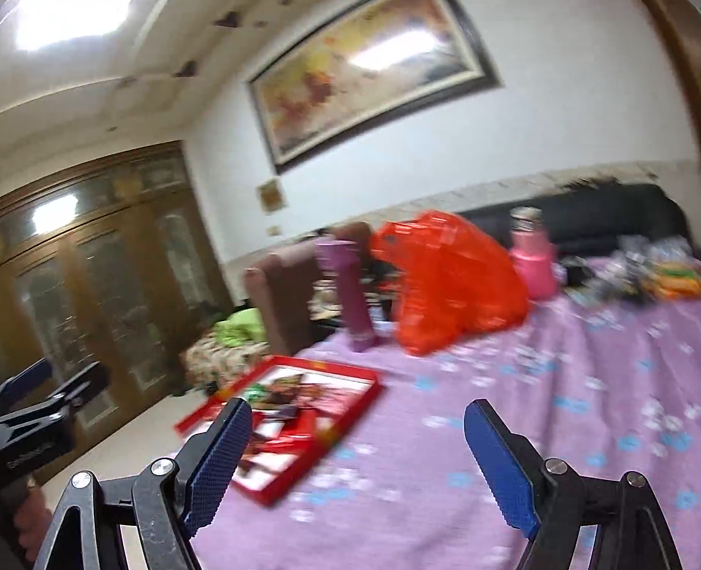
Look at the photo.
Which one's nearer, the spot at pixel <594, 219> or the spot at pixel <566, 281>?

The spot at pixel <566, 281>.

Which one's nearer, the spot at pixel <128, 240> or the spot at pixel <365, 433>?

The spot at pixel <365, 433>.

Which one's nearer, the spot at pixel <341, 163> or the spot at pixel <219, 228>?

The spot at pixel <341, 163>.

